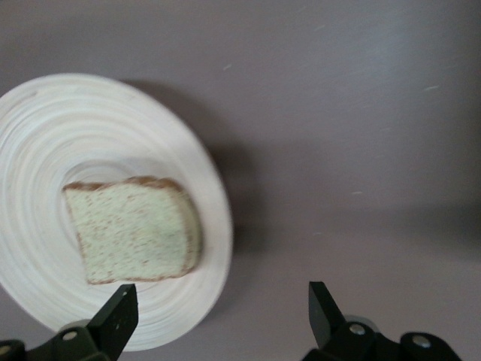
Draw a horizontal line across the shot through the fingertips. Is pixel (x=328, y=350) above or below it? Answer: below
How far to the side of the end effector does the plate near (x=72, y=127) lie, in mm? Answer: 162 mm left
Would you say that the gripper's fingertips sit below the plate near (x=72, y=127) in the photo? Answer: yes
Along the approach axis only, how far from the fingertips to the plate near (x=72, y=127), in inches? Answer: 5.8 in
